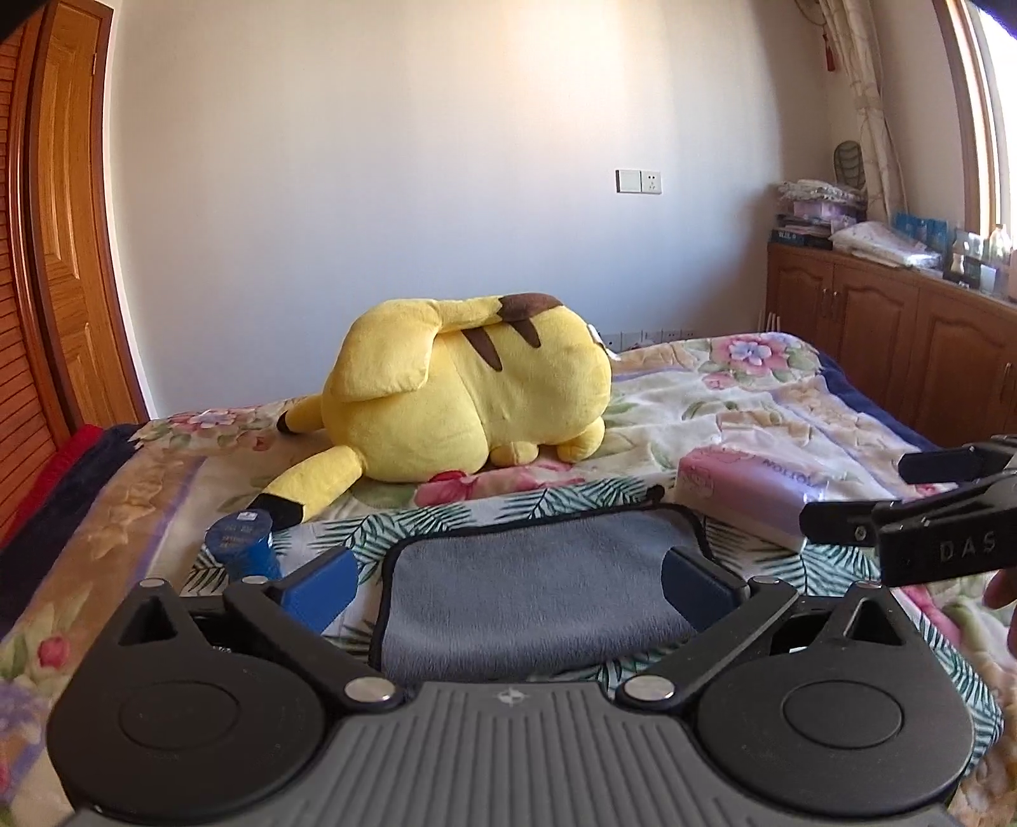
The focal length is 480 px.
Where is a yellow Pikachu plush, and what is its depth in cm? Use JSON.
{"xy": [470, 397], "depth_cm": 56.6}
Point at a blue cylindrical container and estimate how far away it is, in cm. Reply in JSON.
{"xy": [245, 543], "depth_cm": 34.7}
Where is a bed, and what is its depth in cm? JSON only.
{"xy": [730, 407], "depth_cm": 71.8}
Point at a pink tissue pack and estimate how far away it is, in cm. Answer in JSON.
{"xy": [747, 486], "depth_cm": 40.7}
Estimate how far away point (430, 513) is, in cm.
48.3
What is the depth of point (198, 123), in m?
1.030
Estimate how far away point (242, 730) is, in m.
0.046
